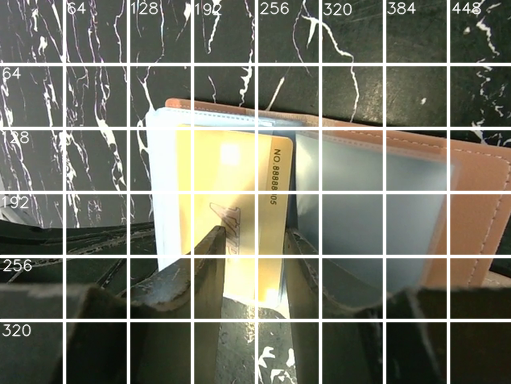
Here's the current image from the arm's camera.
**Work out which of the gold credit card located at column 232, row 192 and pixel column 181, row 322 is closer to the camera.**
pixel column 181, row 322

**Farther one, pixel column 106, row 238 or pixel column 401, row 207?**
pixel column 106, row 238

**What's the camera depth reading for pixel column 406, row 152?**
10.4 centimetres

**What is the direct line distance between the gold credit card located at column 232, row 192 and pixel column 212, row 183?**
1.1 centimetres

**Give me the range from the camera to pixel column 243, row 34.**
13.9 centimetres

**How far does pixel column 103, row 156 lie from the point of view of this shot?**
25.1 centimetres

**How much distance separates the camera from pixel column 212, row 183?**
15.0 centimetres

